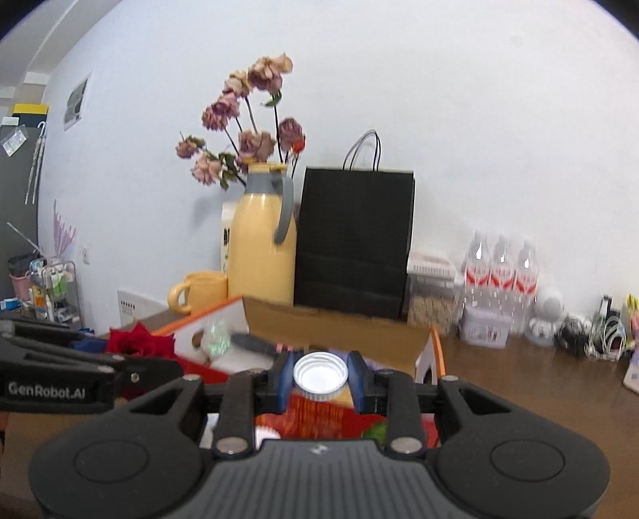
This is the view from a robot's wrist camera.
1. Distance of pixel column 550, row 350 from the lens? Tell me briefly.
About 51.4 cm from the camera.
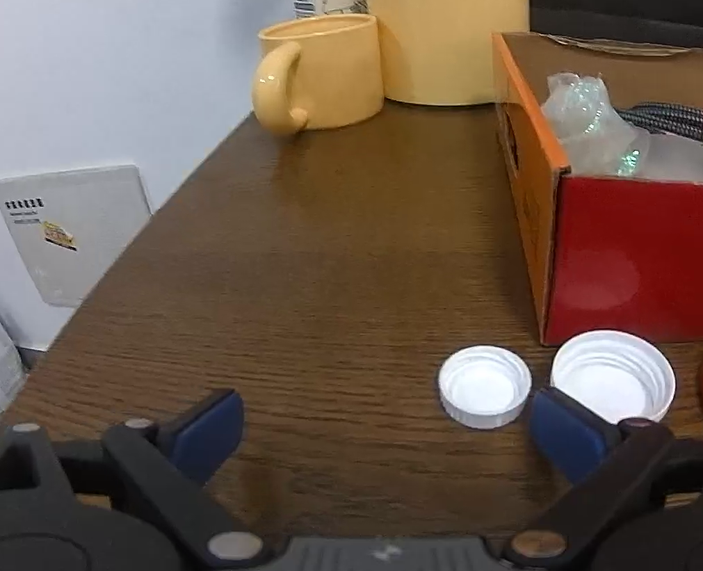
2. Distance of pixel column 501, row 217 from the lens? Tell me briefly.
About 26.0 cm from the camera.
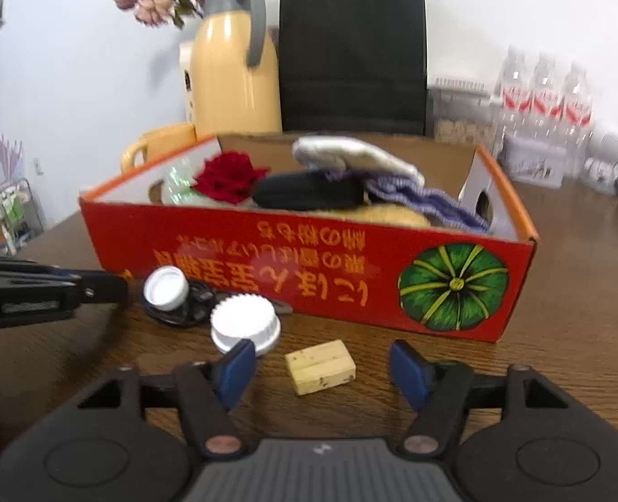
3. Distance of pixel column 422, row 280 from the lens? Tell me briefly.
About 16.8 cm from the camera.
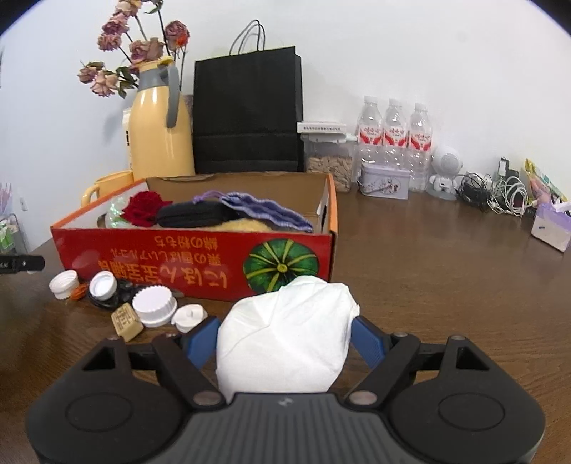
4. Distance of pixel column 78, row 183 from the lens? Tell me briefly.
About 82.4 cm from the camera.
